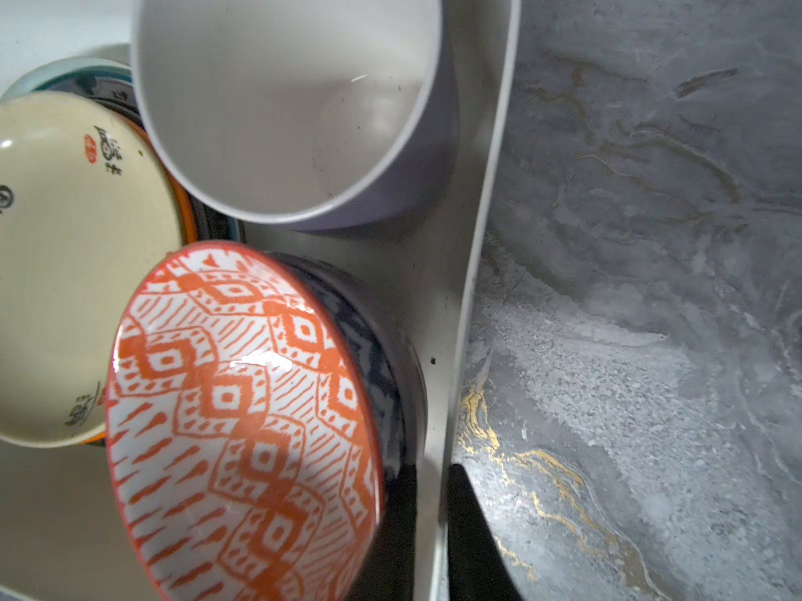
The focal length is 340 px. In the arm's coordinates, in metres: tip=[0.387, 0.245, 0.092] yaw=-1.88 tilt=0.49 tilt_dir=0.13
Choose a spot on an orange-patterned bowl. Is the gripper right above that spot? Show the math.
Orange-patterned bowl: pixel (237, 416)
Where the gripper would land: (462, 390)
Gap right in the picture ≈ -0.083 m
Gap up in the picture ≈ 0.002 m
Picture right, in the arm's axes = (cos(yaw), sin(yaw)) = (cos(-1.88), sin(-1.88)) = (-0.304, -0.953)
Picture up, in the arm's axes = (-sin(yaw), cos(yaw)) = (0.953, -0.304)
Move = gap right × picture right + gap up × picture up = -0.083 × (-0.304, -0.953) + 0.002 × (0.953, -0.304) = (0.027, 0.078) m
Goal = tip + move = (0.387, 0.245) + (0.027, 0.078) = (0.414, 0.323) m
Distance to move = √(0.027² + 0.078²) = 0.083 m
Lined up (within 0.02 m)? 0.083 ≥ 0.02, so no
